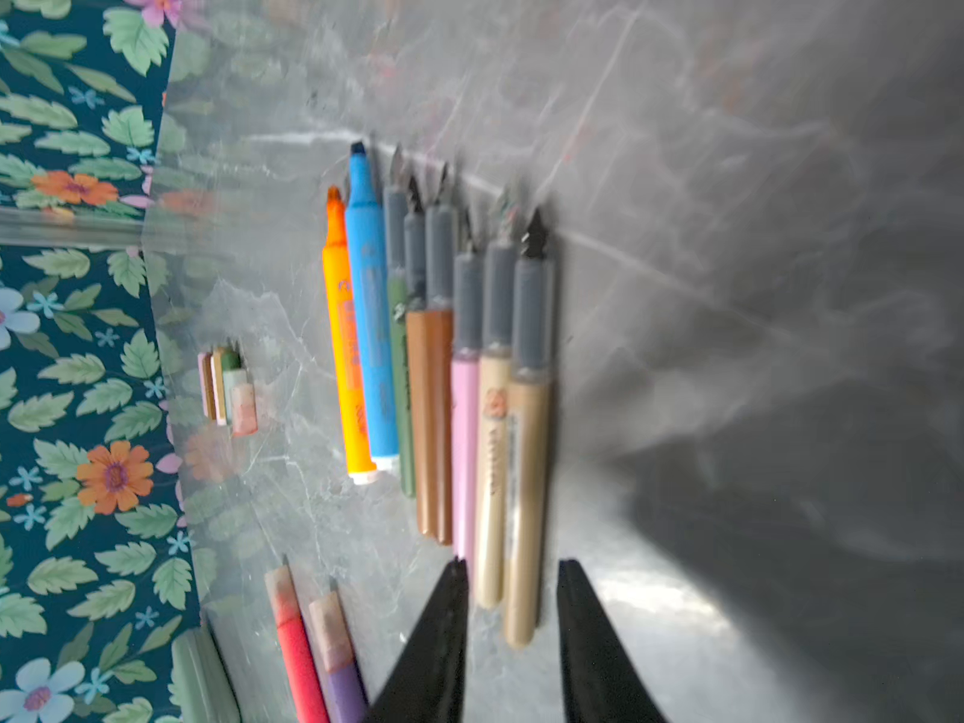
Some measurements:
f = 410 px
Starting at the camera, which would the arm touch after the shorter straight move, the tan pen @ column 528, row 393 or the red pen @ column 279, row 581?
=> the tan pen
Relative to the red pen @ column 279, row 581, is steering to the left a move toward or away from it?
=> toward
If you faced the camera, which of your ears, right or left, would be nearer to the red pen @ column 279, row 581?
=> right
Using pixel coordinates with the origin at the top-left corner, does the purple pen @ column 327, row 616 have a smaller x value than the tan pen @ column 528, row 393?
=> yes
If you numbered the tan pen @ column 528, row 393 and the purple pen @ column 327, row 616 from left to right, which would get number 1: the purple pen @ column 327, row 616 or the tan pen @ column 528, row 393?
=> the purple pen
